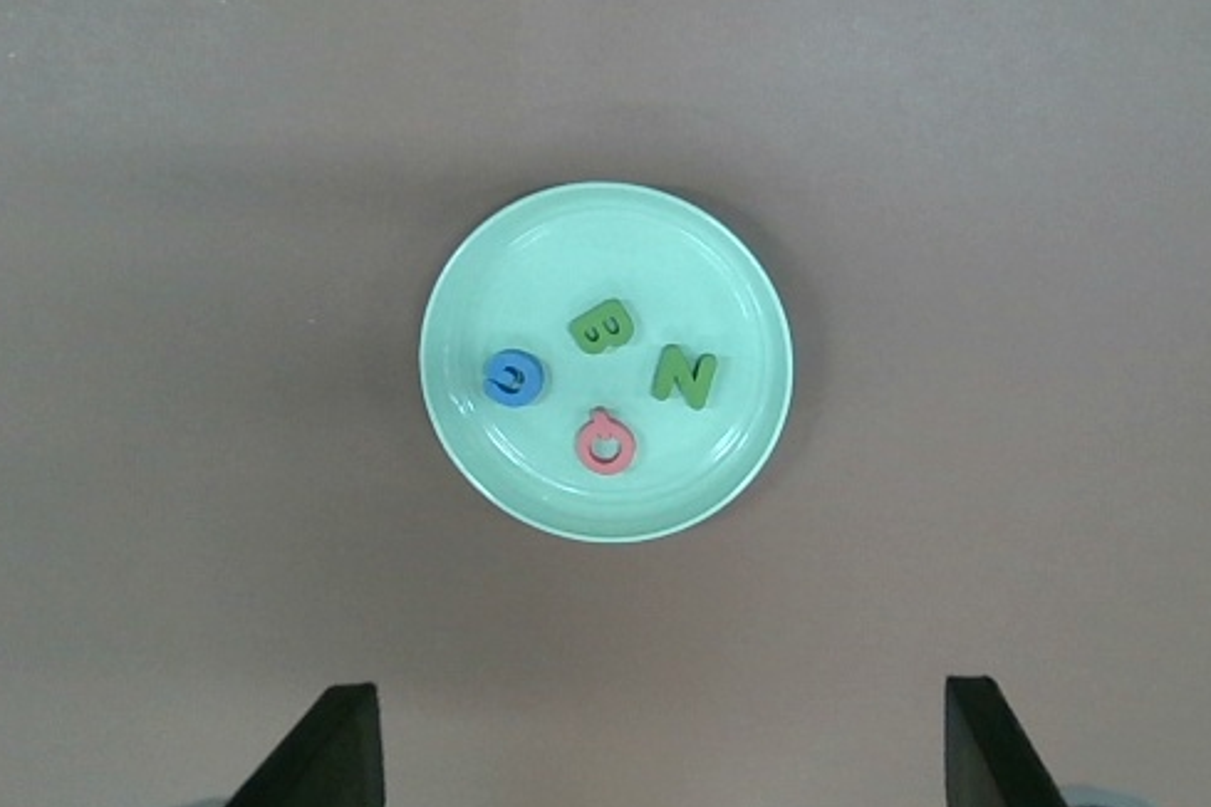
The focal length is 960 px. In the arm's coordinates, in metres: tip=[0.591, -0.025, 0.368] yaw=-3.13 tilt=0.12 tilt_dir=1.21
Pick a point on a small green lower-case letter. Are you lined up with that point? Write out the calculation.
Small green lower-case letter: at (684, 375)
Spot straight below the gripper: (728, 306)
Error right in the picture ≈ -0.023 m
Error up in the picture ≈ -0.038 m
Picture right, in the arm's axes = (cos(yaw), sin(yaw)) = (cos(-3.13), sin(-3.13)) = (-1.000, -0.012)
Picture up, in the arm's axes = (-sin(yaw), cos(yaw)) = (0.012, -1.000)
Move = error right × picture right + error up × picture up = -0.023 × (-1.000, -0.012) + (-0.038) × (0.012, -1.000) = (0.023, 0.038) m
Goal = tip + move = (0.591, -0.025) + (0.023, 0.038) = (0.614, 0.013) m
Distance to move = √(0.023² + 0.038²) = 0.044 m
Lined up (within 0.02 m)? 0.044 ≥ 0.02, so no
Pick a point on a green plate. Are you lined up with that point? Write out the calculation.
Green plate: at (657, 417)
Spot straight below the gripper: (728, 306)
Error right in the picture ≈ -0.040 m
Error up in the picture ≈ -0.064 m
Picture right, in the arm's axes = (cos(yaw), sin(yaw)) = (cos(-3.13), sin(-3.13)) = (-1.000, -0.012)
Picture up, in the arm's axes = (-sin(yaw), cos(yaw)) = (0.012, -1.000)
Move = error right × picture right + error up × picture up = -0.040 × (-1.000, -0.012) + (-0.064) × (0.012, -1.000) = (0.039, 0.064) m
Goal = tip + move = (0.591, -0.025) + (0.039, 0.064) = (0.630, 0.039) m
Distance to move = √(0.039² + 0.064²) = 0.075 m
Lined up (within 0.02 m)? 0.075 ≥ 0.02, so no
